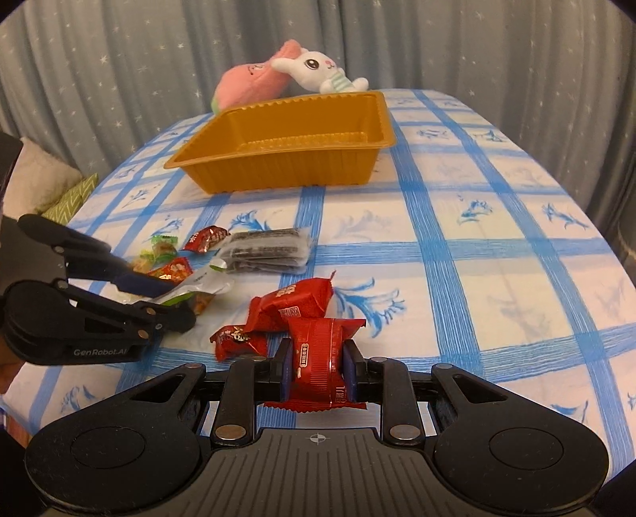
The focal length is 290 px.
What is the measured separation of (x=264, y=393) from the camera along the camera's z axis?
8.8cm

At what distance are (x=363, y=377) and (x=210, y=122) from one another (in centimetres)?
45.8

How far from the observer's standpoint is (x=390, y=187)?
323mm

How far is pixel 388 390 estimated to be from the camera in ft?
0.245

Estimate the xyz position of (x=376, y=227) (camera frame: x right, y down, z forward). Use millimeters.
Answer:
(56, -45, 274)

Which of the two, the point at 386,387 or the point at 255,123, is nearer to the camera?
the point at 386,387

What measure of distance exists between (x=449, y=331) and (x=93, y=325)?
217mm

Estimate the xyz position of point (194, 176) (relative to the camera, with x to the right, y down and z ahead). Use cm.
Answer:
(-15.3, -12.3, 33.6)

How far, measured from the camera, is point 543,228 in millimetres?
241

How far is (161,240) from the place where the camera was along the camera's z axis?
27.7 centimetres

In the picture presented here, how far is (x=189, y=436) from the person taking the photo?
0.052m

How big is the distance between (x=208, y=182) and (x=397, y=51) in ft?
2.228

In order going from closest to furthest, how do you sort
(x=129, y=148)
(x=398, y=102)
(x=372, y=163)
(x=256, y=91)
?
(x=372, y=163) → (x=256, y=91) → (x=398, y=102) → (x=129, y=148)

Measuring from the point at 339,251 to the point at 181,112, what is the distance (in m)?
0.868

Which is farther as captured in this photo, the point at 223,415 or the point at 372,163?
the point at 372,163

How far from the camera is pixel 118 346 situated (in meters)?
0.130

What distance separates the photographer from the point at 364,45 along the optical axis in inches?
24.49

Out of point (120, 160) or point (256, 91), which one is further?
point (120, 160)

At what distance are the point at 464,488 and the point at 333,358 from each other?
92 mm

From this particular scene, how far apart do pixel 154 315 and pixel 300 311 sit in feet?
0.314

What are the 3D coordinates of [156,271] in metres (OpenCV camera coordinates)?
(-0.146, -0.004, 0.242)

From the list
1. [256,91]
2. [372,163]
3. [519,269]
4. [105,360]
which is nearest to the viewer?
[105,360]

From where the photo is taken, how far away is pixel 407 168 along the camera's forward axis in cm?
34.8
